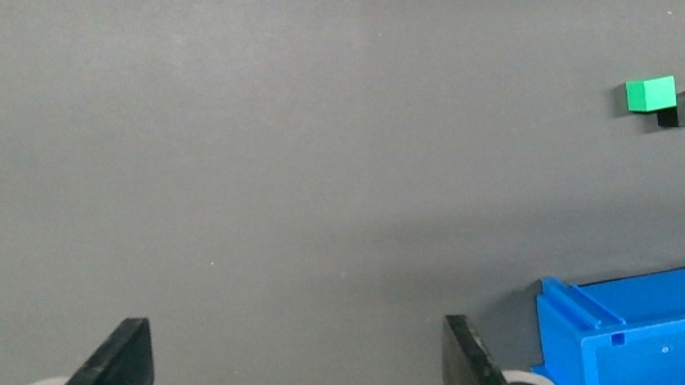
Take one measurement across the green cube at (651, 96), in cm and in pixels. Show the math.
Actual size ≈ 3.8 cm
Edges: (649, 79), (653, 112)
Apparent size = √((653 - 649)² + (112 - 79)²) = 33 px
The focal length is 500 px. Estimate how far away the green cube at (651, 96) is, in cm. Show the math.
Depth = focal length × actual size / apparent size = 500 × 3.8 / 33 = 57.6 cm
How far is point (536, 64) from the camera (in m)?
0.58
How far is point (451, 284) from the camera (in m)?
0.61
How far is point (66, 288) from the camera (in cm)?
60.5
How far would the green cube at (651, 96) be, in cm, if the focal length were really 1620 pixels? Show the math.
Depth = focal length × actual size / apparent size = 1620 × 3.8 / 33 = 186.5 cm
